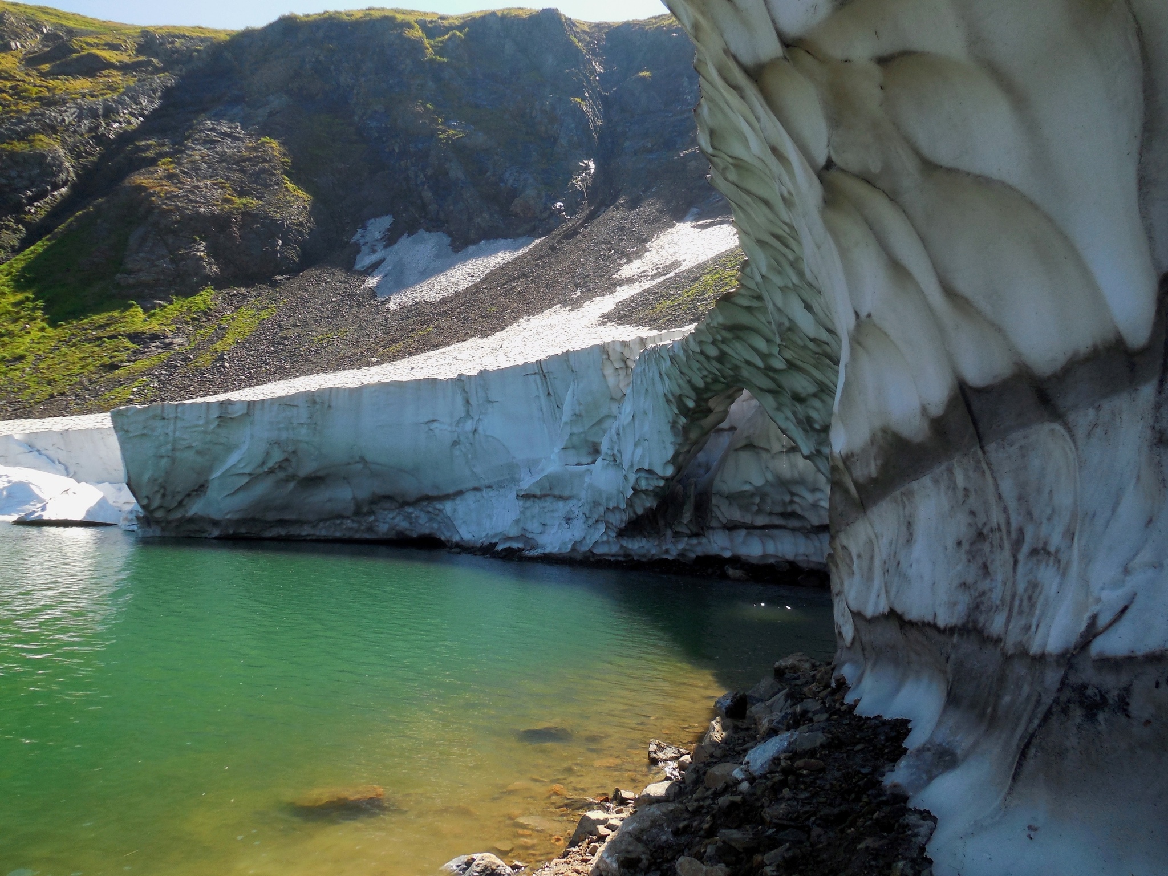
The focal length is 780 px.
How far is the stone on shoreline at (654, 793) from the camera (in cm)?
311.1
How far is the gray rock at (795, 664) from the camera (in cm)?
502.7
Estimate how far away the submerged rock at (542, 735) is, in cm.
439.5
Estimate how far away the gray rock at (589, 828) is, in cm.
304.7
